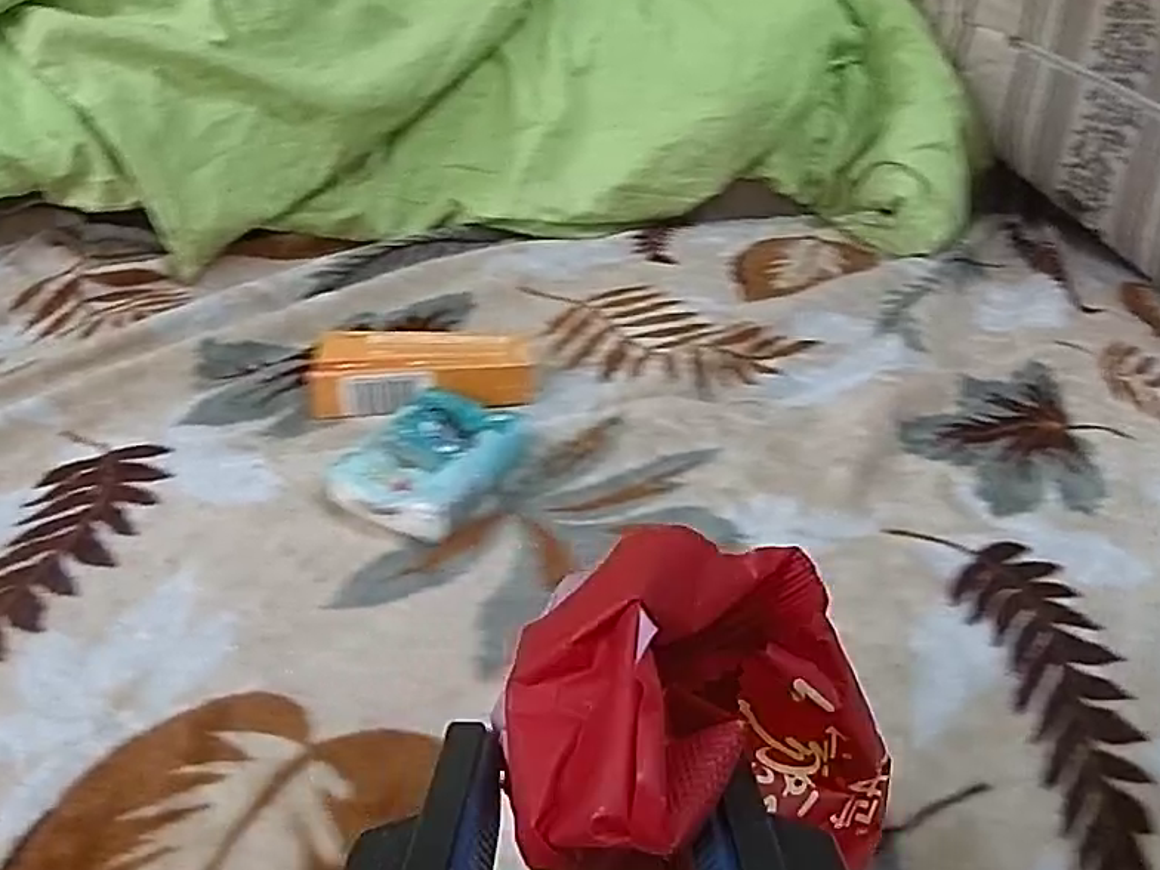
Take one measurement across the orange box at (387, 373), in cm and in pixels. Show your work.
Actual span ≈ 10.7 cm
Endpoints: (302, 377), (534, 367)
Apparent span = √((534 - 302)² + (377 - 367)²) = 232 px
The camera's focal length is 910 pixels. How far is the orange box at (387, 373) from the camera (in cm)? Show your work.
Depth = focal length × actual span / apparent span = 910 × 10.7 / 232 = 42.0 cm
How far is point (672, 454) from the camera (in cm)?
40.3
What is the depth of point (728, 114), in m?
0.66
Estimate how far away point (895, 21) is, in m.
0.72
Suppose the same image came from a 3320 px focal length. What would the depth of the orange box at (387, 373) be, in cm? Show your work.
Depth = focal length × actual span / apparent span = 3320 × 10.7 / 232 = 153.1 cm
